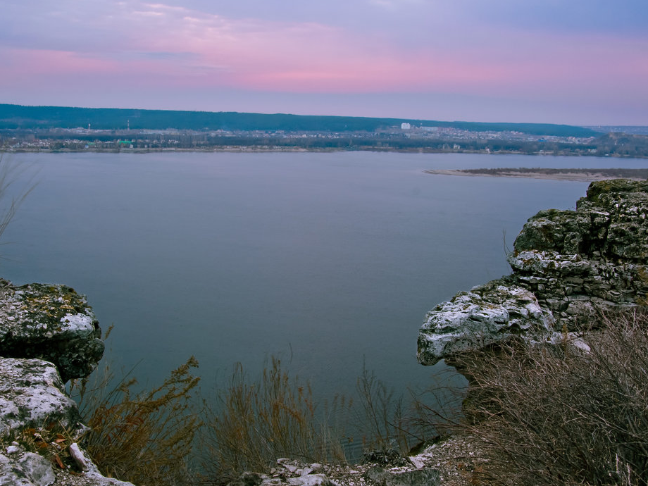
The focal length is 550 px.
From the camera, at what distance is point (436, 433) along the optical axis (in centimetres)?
558

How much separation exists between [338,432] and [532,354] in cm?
268

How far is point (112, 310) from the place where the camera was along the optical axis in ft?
38.2

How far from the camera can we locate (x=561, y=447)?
2.46 meters

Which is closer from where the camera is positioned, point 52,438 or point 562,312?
point 52,438

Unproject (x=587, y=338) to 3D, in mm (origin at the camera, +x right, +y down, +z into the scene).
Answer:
(1663, 602, 3559)

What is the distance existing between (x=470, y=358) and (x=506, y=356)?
662 millimetres

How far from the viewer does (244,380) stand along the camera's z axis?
8.47 meters

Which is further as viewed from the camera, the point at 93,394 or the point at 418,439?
the point at 418,439

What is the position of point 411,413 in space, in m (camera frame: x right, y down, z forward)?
(1.01, 1.97, 6.45)

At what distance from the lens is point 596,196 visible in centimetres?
594

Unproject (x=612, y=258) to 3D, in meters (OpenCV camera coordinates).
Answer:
(2.69, 0.15, 5.27)

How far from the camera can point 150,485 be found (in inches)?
136

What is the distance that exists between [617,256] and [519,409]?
299 centimetres

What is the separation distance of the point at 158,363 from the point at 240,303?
3741mm

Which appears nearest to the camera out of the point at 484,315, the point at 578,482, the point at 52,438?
the point at 578,482

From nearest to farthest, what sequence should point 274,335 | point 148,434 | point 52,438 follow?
point 52,438 → point 148,434 → point 274,335

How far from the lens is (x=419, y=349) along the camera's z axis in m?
4.71

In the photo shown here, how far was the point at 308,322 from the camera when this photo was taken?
38.0 ft

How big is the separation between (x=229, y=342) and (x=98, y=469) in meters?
7.35

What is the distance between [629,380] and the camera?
258 centimetres

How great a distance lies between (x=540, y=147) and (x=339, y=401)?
8002 cm

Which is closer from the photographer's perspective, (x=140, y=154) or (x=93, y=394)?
(x=93, y=394)
